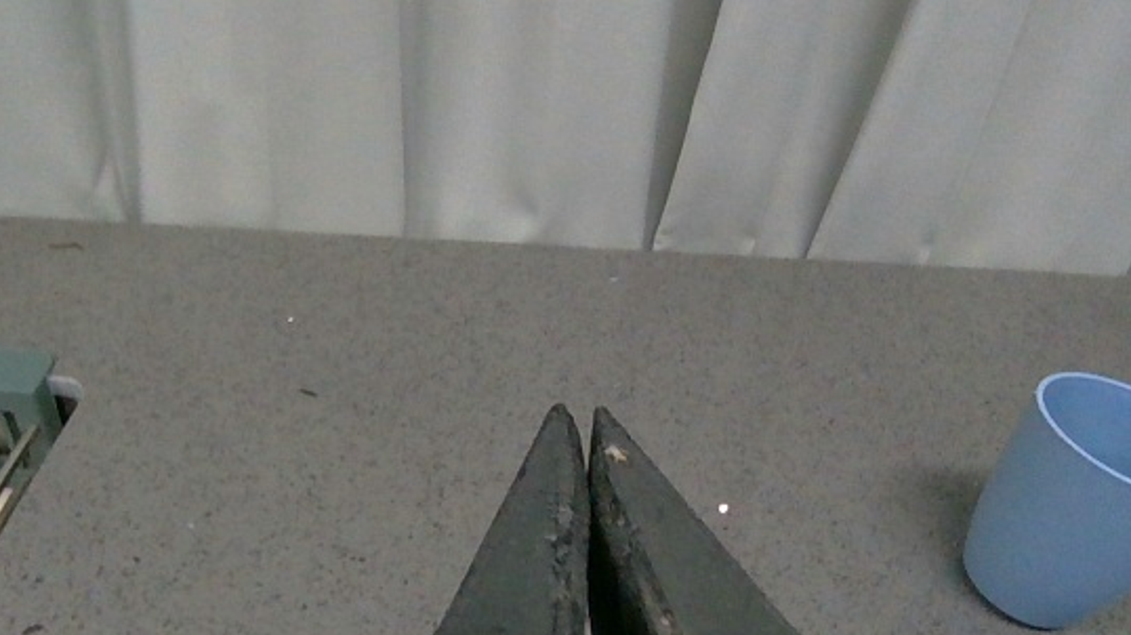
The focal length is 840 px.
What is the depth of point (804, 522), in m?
0.448
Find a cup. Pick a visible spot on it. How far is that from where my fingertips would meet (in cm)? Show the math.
Where the fingertips would meet: at (563, 456), depth: about 10.2 cm
Cup: at (1064, 541), depth: about 36.2 cm
Ahead = object depth - fingertip depth = 36.2 - 10.2 = 26.0 cm
Right of the fingertips: about 24.1 cm
Down from the fingertips: about 9.3 cm
Distance = sqrt(ahead^2 + right^2 + down^2) = sqrt(26.0^2 + 24.1^2 + 9.3^2) = 36.7 cm
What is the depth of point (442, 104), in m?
0.624
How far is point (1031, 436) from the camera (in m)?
0.370
